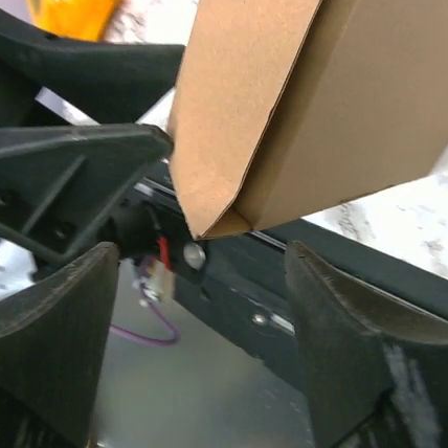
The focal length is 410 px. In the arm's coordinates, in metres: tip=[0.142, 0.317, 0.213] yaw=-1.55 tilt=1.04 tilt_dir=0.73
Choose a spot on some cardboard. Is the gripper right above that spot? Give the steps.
Cardboard: pixel (338, 61)
Where the gripper would land: (422, 195)
Gap right in the image ≈ 0.041 m, after correcting for the viewing angle (in raw pixels, the point is left of the landing spot)
Gap up in the image ≈ 0.064 m
Image right, in the arm's axes = (cos(yaw), sin(yaw)) = (cos(-1.55), sin(-1.55)) = (0.021, -1.000)
Image up, in the arm's axes = (-sin(yaw), cos(yaw)) = (1.000, 0.021)
Move = gap right × image right + gap up × image up = 0.041 × (0.021, -1.000) + 0.064 × (1.000, 0.021) = (0.065, -0.040) m
Goal = tip + move = (0.142, 0.317) + (0.065, -0.040) = (0.207, 0.277) m
Distance to move = √(0.065² + (-0.040)²) = 0.076 m
Lined up (within 0.02 m)? 0.076 ≥ 0.02, so no
